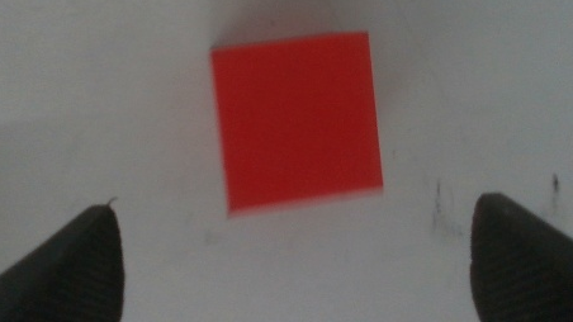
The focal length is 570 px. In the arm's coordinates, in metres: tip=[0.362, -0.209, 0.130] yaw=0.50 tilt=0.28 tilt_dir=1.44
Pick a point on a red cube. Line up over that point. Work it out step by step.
Red cube: at (297, 119)
Going straight down, the gripper lands at: (259, 169)
Error right in the image ≈ 0.013 m
Error up in the image ≈ 0.015 m
Image right, in the arm's axes = (cos(yaw), sin(yaw)) = (cos(0.50), sin(0.50)) = (0.878, 0.479)
Image up, in the arm's axes = (-sin(yaw), cos(yaw)) = (-0.479, 0.878)
Move = error right * image right + error up * image up = 0.013 * (0.878, 0.479) + 0.015 * (-0.479, 0.878) = (0.004, 0.019) m
New position = tip + move = (0.362, -0.209) + (0.004, 0.019) = (0.366, -0.190) m
Length of the move = sqrt(0.004^2 + 0.019^2) = 0.019 m
Lined up to begin with (within 0.02 m)? 0.019 < 0.02, so yes
